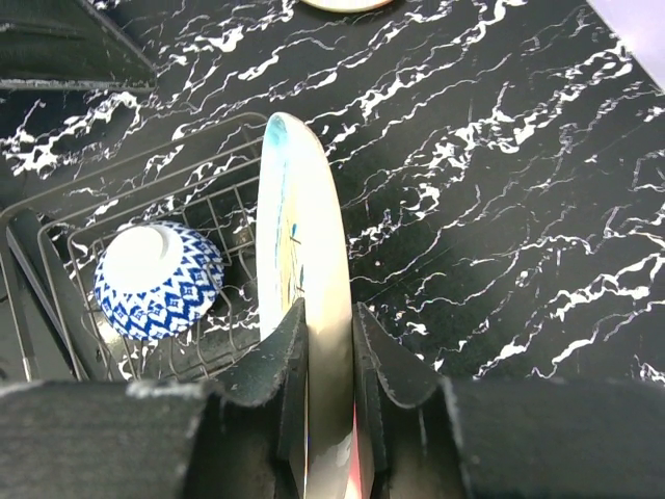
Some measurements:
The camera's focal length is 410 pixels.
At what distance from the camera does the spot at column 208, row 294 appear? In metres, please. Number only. 0.361
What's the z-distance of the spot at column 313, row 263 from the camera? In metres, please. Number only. 0.119
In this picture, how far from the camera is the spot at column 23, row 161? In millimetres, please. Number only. 455
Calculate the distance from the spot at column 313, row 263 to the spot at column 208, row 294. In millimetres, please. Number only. 266
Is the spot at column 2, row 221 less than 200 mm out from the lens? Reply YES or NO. NO
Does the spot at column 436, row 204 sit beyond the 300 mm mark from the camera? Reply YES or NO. YES
